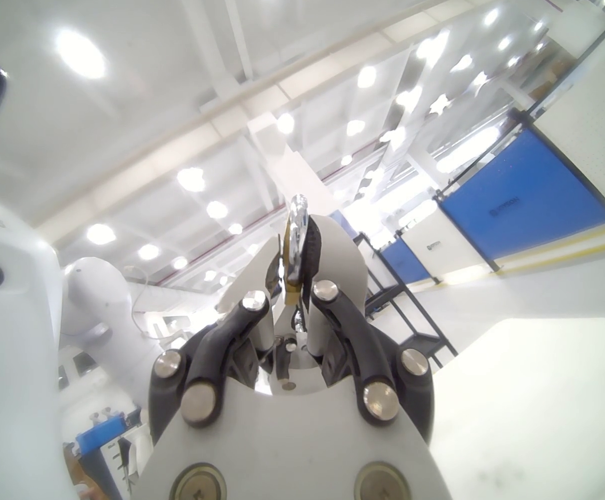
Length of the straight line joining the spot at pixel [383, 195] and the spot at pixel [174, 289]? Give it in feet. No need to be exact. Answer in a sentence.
I'd say 17 ft.
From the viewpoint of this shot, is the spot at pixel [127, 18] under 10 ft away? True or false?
True
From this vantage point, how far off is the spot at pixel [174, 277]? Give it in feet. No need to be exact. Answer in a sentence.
It's roughly 16 ft from the lens.
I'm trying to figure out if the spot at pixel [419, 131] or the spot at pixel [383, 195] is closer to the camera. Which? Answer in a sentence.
That would be the spot at pixel [419, 131].
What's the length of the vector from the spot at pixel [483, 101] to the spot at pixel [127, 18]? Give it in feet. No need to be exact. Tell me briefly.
Best guess: 19 ft.
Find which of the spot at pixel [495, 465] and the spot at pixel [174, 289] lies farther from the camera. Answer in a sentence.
The spot at pixel [174, 289] is deeper.
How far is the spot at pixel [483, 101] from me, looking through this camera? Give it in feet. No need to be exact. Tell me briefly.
Depth: 15 ft.
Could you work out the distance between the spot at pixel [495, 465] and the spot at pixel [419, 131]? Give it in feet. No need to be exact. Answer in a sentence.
It's about 18 ft.
